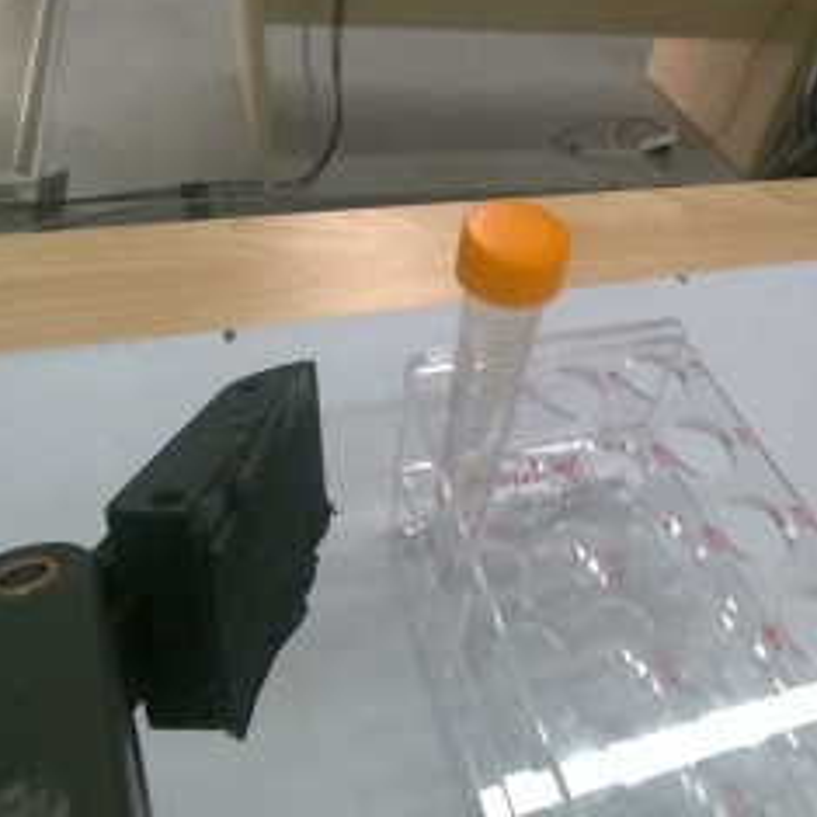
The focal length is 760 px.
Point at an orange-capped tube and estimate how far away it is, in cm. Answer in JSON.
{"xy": [512, 238], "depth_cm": 14.1}
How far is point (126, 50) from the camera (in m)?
1.90
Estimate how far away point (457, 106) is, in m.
1.93
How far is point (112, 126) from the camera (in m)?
1.65
